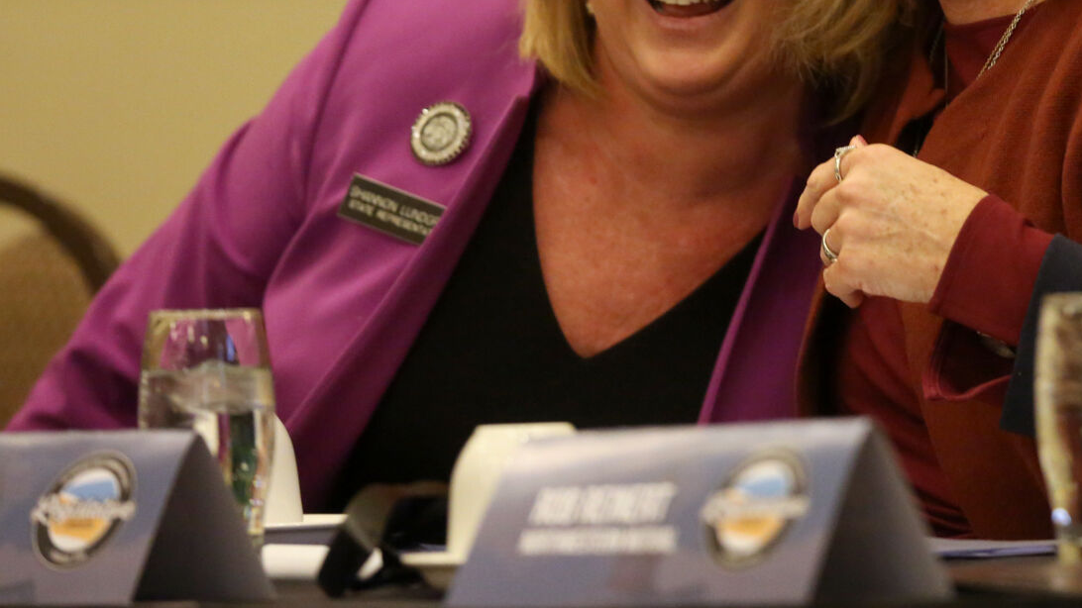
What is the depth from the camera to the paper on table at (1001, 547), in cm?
362.8
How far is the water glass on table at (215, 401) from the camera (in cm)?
367.7
